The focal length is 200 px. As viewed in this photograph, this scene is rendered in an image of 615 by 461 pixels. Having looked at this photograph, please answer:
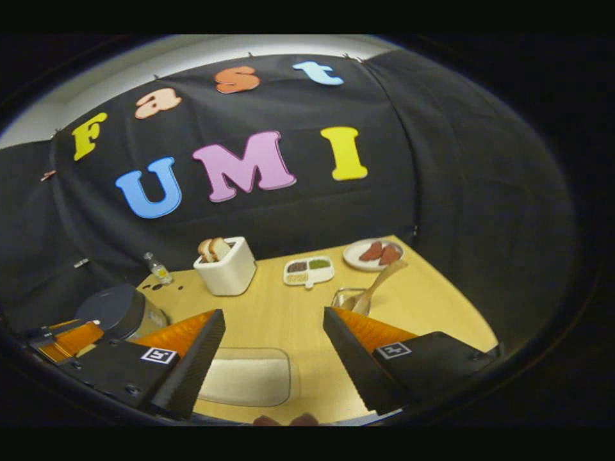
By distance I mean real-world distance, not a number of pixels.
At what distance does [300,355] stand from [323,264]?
1.192 ft

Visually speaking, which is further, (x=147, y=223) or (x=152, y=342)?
(x=147, y=223)

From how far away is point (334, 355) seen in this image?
0.317 meters

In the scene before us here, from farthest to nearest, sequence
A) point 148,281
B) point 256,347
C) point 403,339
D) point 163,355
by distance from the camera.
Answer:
point 148,281
point 256,347
point 403,339
point 163,355

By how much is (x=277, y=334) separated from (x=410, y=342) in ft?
1.344

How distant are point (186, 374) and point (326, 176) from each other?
784mm

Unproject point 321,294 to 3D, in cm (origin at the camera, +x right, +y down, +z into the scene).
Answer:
(4.5, 20.3, 52.1)

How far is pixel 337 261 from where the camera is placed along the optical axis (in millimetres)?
669

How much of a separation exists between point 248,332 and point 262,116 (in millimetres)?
805

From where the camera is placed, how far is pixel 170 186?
635mm

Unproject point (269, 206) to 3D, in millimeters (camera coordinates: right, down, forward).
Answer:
(-152, -112, 776)

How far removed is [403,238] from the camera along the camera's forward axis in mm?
974

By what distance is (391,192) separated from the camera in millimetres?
833

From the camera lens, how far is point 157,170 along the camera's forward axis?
1.914 ft

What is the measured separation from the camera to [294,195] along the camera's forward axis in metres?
0.770

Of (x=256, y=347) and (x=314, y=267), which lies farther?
(x=314, y=267)

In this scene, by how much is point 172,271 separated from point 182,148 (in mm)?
710

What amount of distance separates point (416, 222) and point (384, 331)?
1.004 metres

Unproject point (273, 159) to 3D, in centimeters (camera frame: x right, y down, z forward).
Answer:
(-11.7, -30.9, 68.1)

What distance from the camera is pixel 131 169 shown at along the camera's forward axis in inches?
20.89

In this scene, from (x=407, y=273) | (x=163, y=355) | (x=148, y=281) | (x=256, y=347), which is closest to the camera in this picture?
(x=163, y=355)

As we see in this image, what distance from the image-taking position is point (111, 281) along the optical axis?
572mm

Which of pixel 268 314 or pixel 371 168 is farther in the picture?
pixel 371 168
